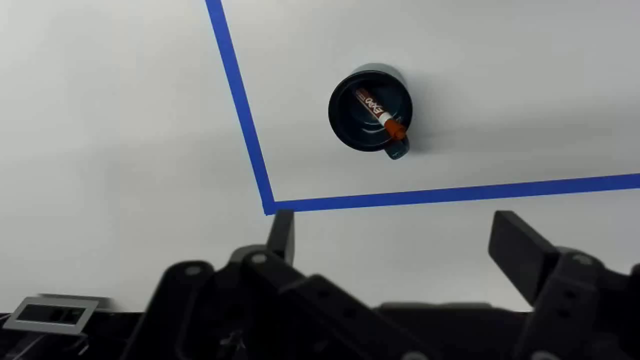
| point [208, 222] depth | 27 inches. |
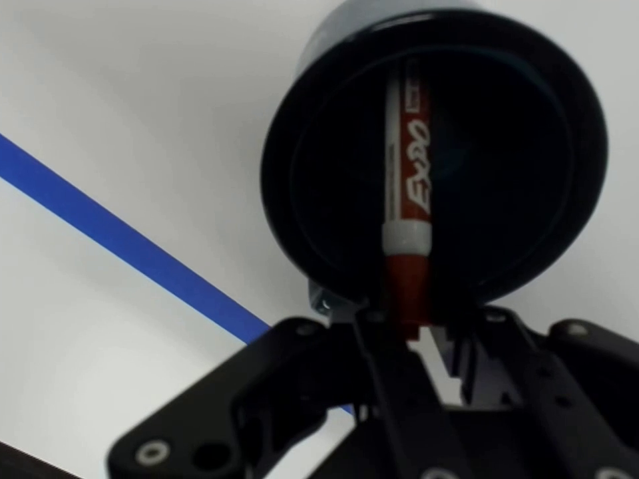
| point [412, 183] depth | 7 inches. |
